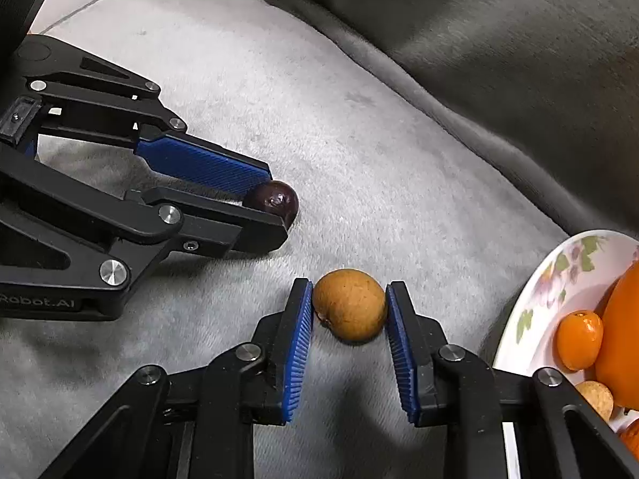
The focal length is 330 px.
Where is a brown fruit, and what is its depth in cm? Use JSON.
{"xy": [350, 312], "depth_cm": 10.6}
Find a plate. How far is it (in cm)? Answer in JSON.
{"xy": [551, 285], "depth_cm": 11.5}
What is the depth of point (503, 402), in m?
0.06
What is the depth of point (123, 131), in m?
0.11
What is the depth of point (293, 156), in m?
0.16
